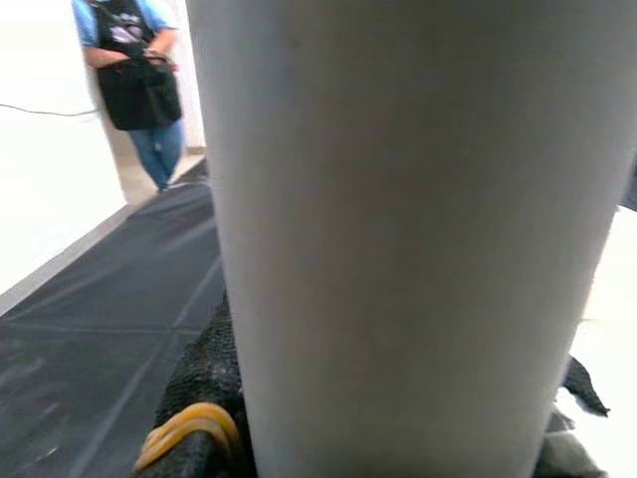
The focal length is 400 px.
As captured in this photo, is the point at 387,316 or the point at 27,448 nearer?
the point at 387,316

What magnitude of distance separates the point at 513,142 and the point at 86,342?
286 millimetres

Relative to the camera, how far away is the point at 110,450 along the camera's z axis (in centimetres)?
19.0

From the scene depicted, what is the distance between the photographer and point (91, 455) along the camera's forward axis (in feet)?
0.617

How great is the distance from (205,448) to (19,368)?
24.3 cm

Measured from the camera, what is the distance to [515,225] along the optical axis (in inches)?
1.79

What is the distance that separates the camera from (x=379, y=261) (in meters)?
0.047

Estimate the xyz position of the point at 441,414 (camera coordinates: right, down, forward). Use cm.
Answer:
(1.8, 2.5, 5.6)

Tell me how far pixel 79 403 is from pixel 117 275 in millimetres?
139

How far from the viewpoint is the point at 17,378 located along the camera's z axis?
0.234 m

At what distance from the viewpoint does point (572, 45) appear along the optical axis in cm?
3.9

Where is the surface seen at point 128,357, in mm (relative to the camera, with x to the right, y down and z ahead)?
(-111, 75, 246)

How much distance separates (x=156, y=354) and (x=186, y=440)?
207 millimetres

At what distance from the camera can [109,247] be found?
0.389 metres

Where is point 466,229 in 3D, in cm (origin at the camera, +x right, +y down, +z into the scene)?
(1.7, 0.0, 4.5)

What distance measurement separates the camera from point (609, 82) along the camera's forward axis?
41 mm

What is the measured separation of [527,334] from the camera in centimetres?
5.2

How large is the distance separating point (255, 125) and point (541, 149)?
0.031 metres

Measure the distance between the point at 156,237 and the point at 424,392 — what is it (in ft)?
1.265

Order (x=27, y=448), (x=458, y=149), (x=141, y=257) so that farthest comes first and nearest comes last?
(x=141, y=257)
(x=27, y=448)
(x=458, y=149)

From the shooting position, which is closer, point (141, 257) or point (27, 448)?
point (27, 448)

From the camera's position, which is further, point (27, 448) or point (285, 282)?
point (27, 448)

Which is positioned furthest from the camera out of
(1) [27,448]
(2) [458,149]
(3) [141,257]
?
(3) [141,257]
